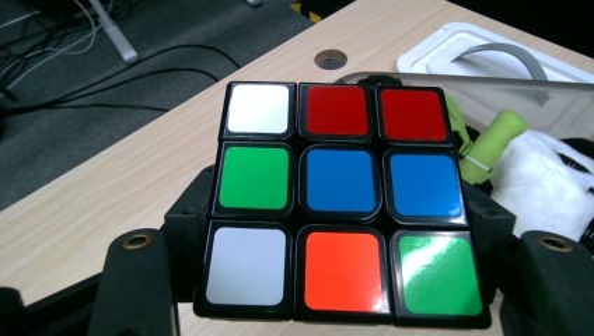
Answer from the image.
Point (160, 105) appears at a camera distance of 4 ft.
